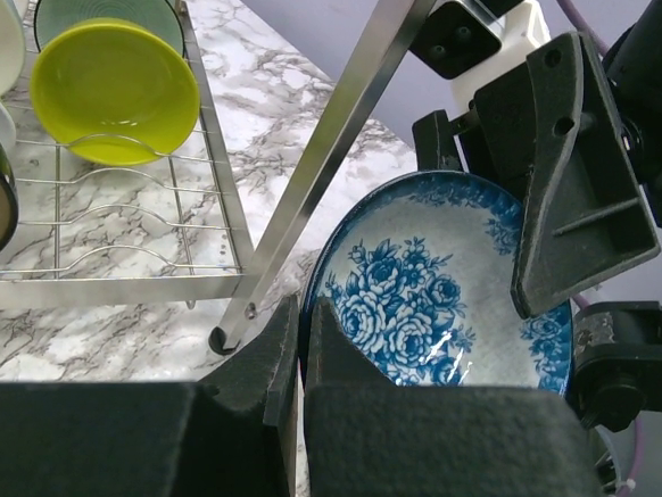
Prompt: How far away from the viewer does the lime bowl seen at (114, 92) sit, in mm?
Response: It's about 344 millimetres away.

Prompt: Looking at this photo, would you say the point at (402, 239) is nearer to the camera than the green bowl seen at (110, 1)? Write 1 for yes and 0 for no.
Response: 1

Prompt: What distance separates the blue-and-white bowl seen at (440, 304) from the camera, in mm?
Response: The depth is 187 millimetres.

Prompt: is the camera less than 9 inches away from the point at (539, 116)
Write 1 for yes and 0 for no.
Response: 1

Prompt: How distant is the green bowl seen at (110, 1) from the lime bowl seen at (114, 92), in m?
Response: Estimated: 0.083 metres.

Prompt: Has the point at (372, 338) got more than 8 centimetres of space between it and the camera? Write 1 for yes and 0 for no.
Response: 1

